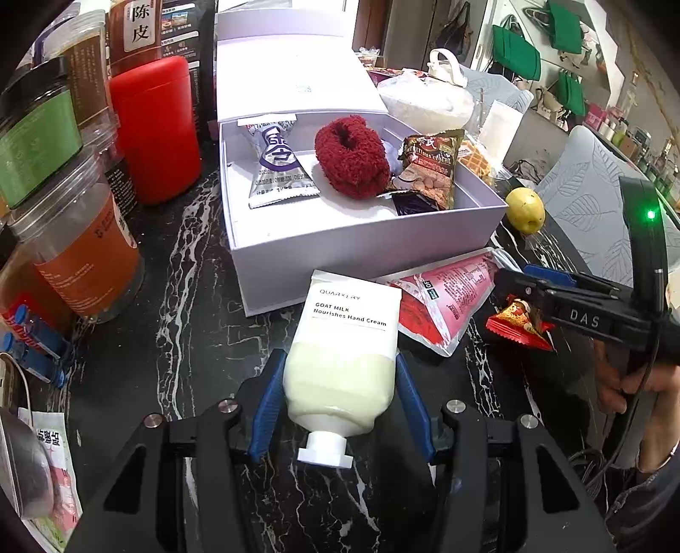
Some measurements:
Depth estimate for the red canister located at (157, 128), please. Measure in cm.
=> 16.4
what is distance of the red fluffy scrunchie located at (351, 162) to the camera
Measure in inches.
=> 8.2
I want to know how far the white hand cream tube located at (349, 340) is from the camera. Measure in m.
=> 0.119
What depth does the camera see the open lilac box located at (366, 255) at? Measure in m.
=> 0.162
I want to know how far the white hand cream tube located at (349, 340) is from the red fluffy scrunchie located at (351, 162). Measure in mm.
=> 160
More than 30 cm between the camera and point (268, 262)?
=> No
